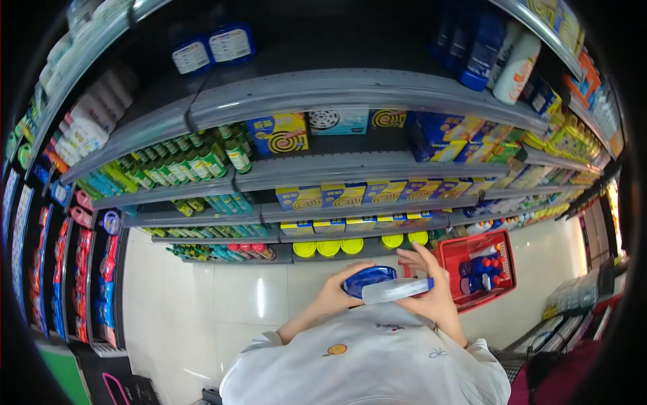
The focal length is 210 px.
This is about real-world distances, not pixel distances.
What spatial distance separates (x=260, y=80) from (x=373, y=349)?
45.5 cm

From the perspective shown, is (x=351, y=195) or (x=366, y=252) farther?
(x=366, y=252)

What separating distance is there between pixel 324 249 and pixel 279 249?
29.9 cm

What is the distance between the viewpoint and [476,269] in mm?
750

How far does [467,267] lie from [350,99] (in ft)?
3.213

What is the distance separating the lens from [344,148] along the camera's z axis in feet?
1.750

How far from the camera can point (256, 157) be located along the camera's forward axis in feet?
1.708

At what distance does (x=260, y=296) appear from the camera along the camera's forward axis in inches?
137.18

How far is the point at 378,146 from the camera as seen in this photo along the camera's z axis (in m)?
0.532

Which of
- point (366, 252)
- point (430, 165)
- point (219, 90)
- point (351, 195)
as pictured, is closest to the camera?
point (219, 90)

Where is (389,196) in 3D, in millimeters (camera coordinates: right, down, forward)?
(241, -22, 666)

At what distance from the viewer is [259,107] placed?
30.1 cm

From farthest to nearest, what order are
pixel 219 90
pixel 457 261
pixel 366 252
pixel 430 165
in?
pixel 366 252 → pixel 457 261 → pixel 430 165 → pixel 219 90

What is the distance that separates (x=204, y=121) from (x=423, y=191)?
2.187ft

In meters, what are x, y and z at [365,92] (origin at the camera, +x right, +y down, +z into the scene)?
(0.075, -0.175, 0.288)

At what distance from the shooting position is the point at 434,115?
13.62 inches

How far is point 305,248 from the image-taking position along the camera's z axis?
1189 mm

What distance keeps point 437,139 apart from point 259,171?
44.2cm

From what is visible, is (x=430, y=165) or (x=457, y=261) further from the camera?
(x=457, y=261)

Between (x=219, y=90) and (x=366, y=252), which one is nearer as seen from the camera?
(x=219, y=90)

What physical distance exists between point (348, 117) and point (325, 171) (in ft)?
0.494

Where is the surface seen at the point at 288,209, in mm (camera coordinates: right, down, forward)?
(-100, 22, 697)

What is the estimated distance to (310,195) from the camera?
0.638m
